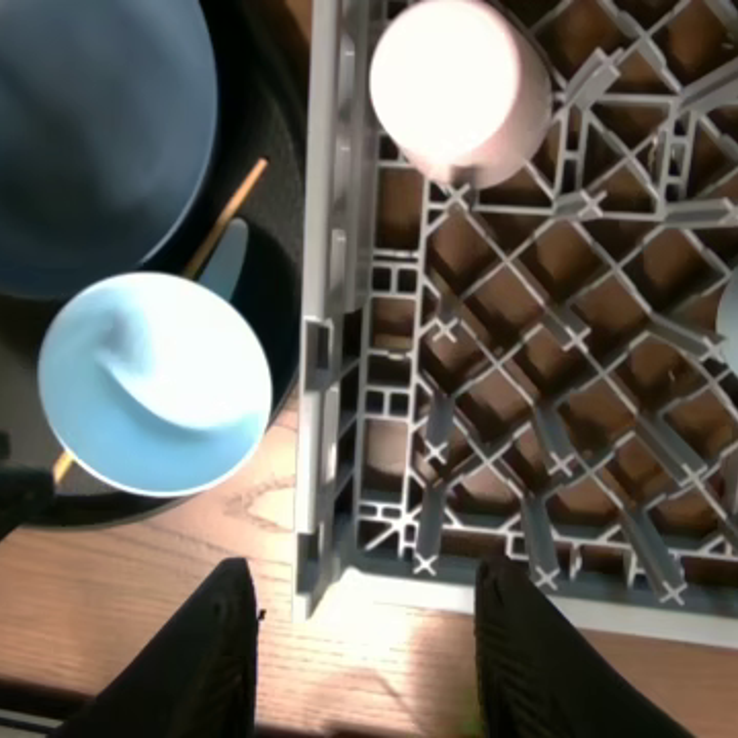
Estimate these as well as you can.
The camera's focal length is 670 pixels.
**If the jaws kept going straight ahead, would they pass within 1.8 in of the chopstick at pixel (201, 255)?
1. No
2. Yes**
1.

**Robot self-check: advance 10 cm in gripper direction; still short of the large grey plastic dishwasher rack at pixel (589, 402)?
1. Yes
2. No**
1.

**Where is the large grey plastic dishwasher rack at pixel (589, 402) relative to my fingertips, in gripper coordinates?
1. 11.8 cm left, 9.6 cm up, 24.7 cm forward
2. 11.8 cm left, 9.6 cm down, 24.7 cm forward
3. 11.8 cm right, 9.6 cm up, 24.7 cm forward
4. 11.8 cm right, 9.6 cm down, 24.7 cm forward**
4.

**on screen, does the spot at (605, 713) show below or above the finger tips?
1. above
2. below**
2.

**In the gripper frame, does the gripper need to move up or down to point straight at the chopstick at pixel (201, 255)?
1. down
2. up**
1.

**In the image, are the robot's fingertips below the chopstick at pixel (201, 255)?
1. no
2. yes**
2.

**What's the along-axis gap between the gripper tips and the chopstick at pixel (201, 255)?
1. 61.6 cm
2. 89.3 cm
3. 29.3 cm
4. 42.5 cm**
3.

